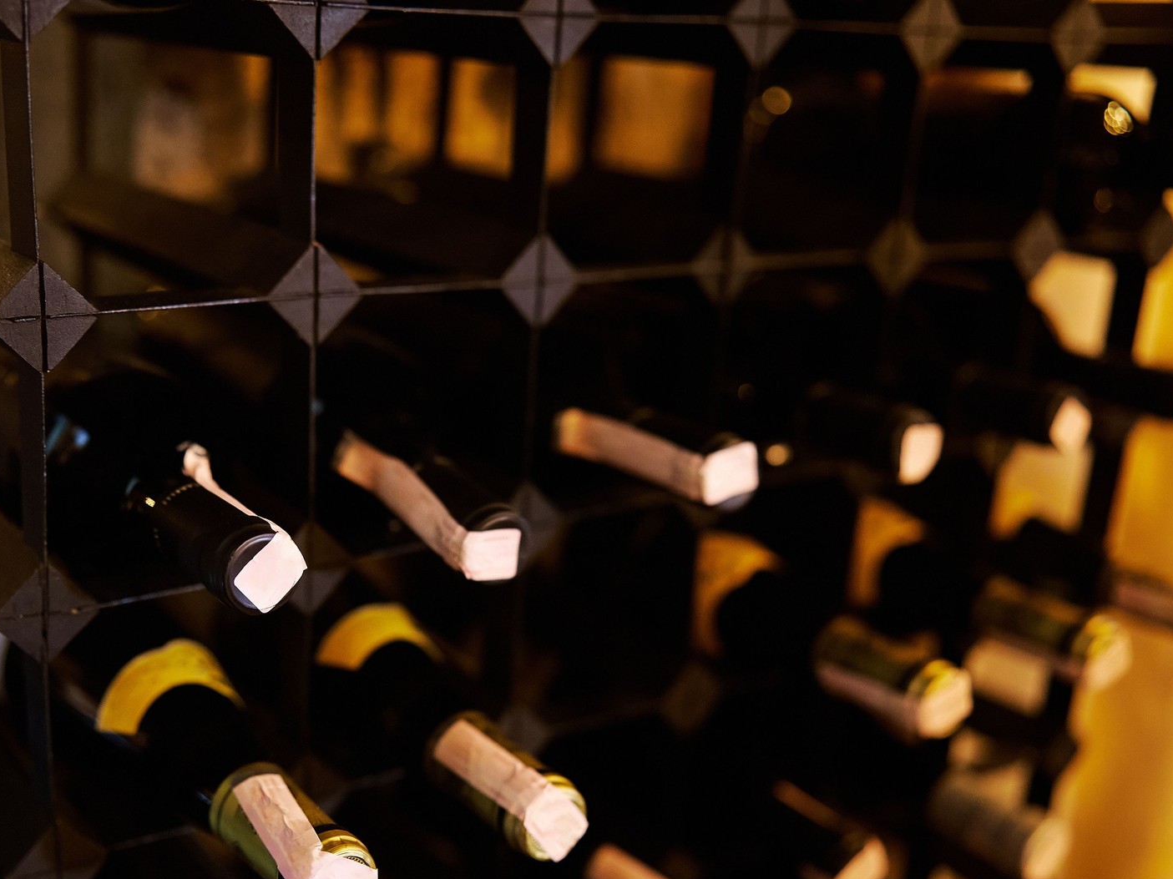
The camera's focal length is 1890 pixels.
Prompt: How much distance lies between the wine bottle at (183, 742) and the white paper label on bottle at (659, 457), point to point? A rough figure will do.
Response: About 20 cm.

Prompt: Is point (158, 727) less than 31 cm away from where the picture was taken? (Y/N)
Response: N.

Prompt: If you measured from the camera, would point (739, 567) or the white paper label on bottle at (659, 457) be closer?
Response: The white paper label on bottle at (659, 457), it seems.

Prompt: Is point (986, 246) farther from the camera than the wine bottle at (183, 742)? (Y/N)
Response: Y.

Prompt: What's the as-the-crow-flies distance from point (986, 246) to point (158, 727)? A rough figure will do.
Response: I get 41 cm.

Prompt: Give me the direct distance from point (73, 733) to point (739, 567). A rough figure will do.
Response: Close to 29 cm.

